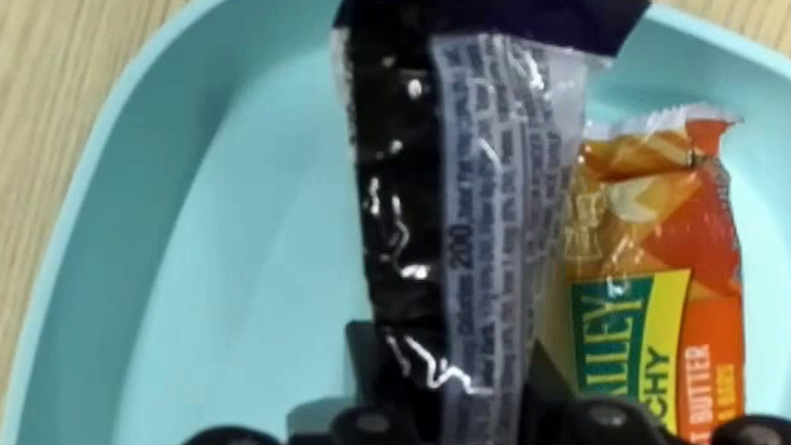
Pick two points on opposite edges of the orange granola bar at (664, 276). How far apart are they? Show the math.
Real size ≈ 3.6 cm
Edge pixels: (567, 282), (740, 273)
Size in the image = sqrt((740 - 567)^2 + (282 - 273)^2) = 173 px
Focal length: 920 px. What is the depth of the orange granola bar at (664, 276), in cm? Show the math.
Distance from the camera = focal length * real size / size in the image = 920 * 3.6 / 173 = 19.1 cm
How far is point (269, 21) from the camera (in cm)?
20.9
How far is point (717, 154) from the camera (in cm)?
19.9
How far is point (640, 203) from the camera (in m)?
0.193
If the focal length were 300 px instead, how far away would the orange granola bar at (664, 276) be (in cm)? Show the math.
Distance from the camera = focal length * real size / size in the image = 300 * 3.6 / 173 = 6.2 cm
